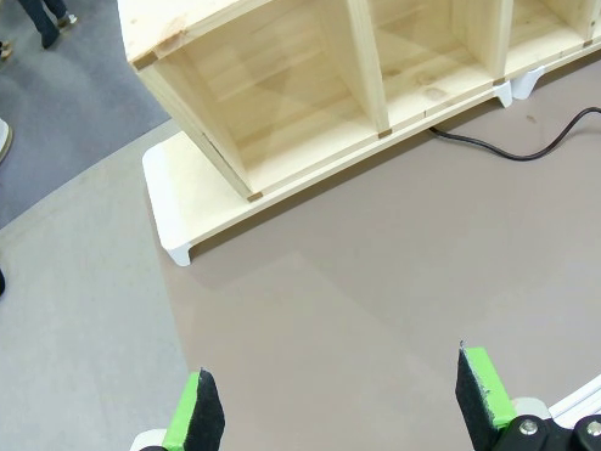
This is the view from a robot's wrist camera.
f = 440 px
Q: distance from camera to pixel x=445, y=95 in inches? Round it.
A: 22 inches
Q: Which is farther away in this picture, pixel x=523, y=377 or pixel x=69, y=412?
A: pixel x=69, y=412
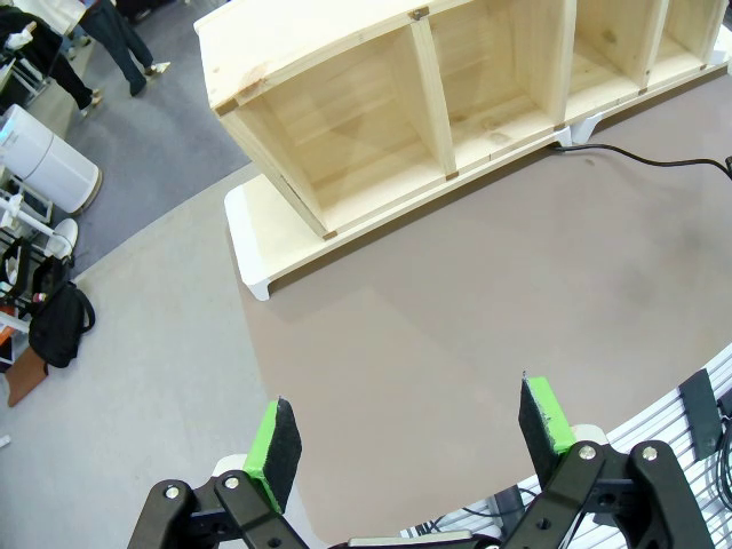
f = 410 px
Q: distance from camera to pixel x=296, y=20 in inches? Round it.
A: 14 inches
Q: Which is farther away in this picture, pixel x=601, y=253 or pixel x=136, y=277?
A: pixel x=136, y=277
